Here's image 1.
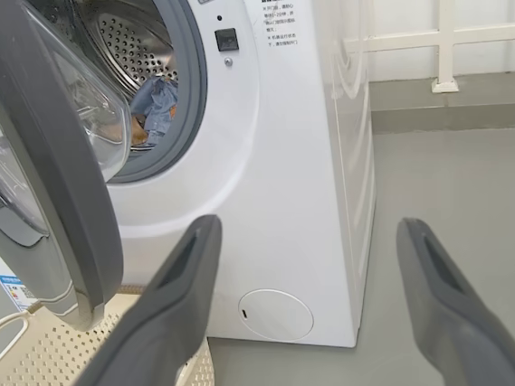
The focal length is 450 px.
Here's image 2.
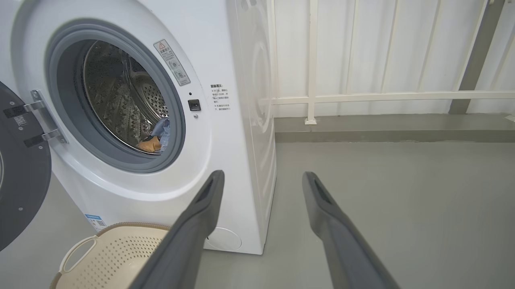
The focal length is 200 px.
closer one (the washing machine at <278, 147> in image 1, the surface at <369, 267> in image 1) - the washing machine at <278, 147> in image 1
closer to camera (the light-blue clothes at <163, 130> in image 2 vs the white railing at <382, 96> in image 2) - the light-blue clothes
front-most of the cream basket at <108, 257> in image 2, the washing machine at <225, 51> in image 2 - the washing machine
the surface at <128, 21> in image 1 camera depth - 74.7 centimetres
